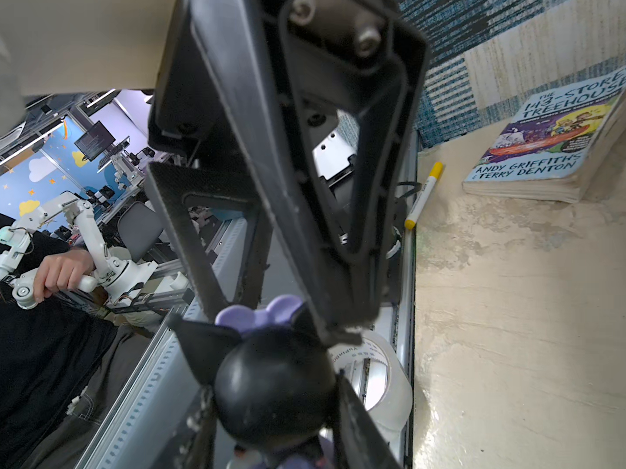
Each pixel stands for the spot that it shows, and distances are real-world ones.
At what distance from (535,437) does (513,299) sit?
122 mm

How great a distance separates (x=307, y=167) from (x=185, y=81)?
2.31 inches

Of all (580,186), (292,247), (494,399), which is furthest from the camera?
(580,186)

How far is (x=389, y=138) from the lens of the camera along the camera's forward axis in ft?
0.274

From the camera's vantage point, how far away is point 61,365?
0.664 metres

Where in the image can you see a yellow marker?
(423, 194)

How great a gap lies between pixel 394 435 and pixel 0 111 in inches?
14.07

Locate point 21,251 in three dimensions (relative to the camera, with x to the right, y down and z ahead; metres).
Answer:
(-0.707, 0.040, 0.624)

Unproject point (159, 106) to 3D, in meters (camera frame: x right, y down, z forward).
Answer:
(-0.057, -0.044, 0.101)

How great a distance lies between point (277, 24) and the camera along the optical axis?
61 mm

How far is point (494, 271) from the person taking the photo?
1.208 feet

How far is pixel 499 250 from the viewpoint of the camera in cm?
38.3

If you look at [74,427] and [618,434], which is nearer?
[618,434]

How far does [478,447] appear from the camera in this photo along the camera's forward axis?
26.8 cm

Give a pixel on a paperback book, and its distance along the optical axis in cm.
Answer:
(557, 133), 42.4 cm

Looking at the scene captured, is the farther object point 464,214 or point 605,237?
point 464,214

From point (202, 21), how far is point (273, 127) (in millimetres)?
33

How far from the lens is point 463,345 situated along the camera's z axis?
0.329m

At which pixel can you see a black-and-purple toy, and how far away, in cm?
(275, 390), 7.7 cm

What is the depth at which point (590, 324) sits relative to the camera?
292 millimetres
